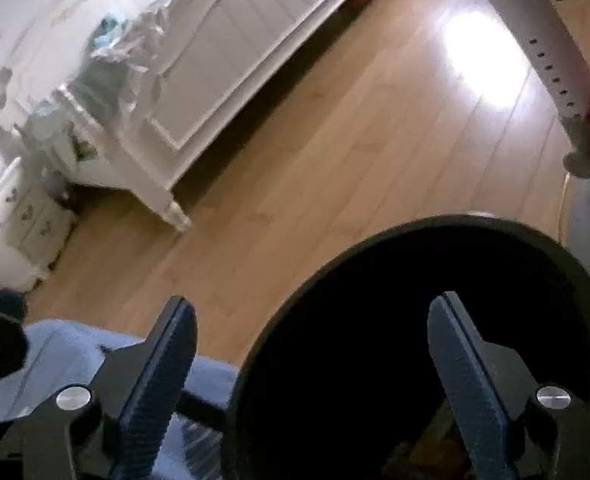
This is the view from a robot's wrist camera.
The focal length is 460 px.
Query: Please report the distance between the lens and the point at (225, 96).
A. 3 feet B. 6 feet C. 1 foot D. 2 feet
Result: B. 6 feet
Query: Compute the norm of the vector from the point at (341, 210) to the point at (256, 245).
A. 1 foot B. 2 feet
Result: A. 1 foot
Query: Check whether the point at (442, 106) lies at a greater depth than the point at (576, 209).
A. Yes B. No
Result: A. Yes
